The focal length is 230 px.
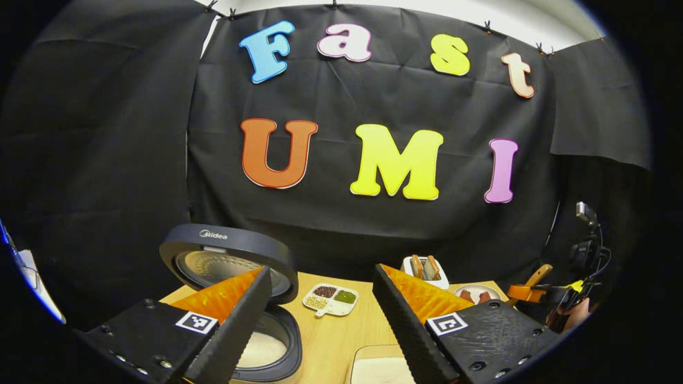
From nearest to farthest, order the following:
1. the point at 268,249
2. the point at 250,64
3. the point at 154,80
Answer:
1. the point at 268,249
2. the point at 154,80
3. the point at 250,64

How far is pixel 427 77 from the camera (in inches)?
28.72

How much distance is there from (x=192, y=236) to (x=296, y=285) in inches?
7.32

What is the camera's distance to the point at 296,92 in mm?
771

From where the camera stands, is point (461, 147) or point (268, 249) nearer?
point (268, 249)

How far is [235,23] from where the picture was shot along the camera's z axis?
0.69 m

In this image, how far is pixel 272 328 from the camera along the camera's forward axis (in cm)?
34.8

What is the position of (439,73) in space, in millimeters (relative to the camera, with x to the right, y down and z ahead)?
(415, -536, 720)

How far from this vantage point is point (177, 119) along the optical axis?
0.68 meters

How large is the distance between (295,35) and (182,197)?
0.94 meters

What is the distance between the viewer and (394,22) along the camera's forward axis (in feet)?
2.21

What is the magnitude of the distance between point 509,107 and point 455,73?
299 mm

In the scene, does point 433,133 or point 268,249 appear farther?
point 433,133

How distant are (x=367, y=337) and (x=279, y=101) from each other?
942 mm

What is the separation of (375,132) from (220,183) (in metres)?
0.66

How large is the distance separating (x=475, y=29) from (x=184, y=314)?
134.3 cm

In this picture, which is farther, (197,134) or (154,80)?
(197,134)

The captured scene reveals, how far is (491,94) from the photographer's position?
0.70m

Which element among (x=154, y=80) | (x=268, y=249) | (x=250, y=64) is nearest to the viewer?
(x=268, y=249)

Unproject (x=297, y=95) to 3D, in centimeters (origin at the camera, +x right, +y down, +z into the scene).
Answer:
(-17.1, -42.6, 77.4)

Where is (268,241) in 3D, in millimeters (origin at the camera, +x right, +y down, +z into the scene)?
(-93, 74, 268)

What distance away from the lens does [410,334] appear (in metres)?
0.08

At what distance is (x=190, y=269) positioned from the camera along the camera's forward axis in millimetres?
293
